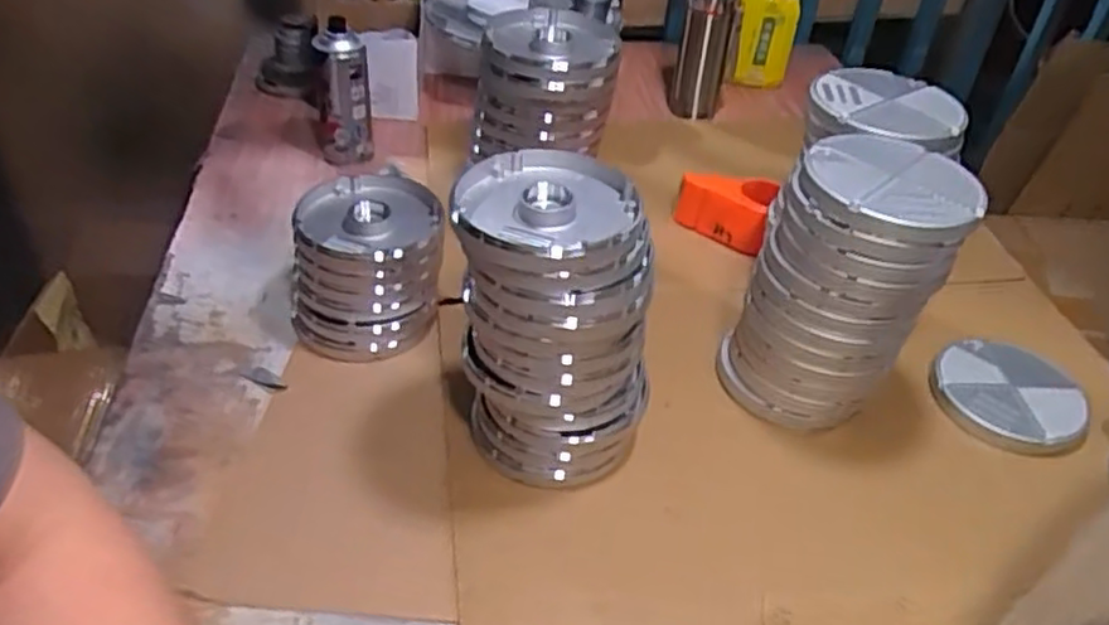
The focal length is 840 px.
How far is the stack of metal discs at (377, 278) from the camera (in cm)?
82.4
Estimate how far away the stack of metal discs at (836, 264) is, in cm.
72.5
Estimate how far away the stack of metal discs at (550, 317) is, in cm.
66.4
